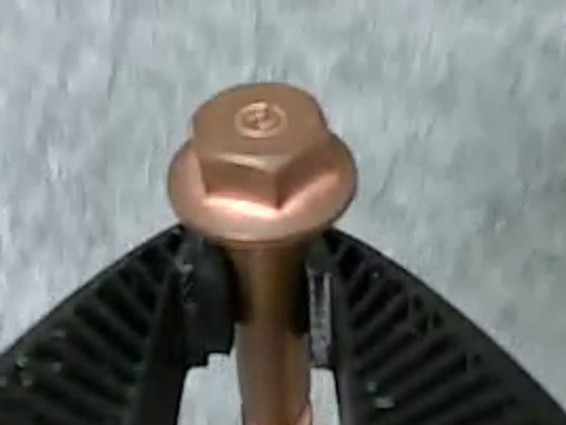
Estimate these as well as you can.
So how far away from us is the copper-coloured hex flange bolt located at 262,227 in this picture? Don't use digits. one hundred seventeen millimetres
Estimate how far from the lens the spot at 258,155 is. Don't use digits. one hundred fifteen millimetres
depth from camera for the spot at 414,26
Don't use digits. two hundred fifty-nine millimetres
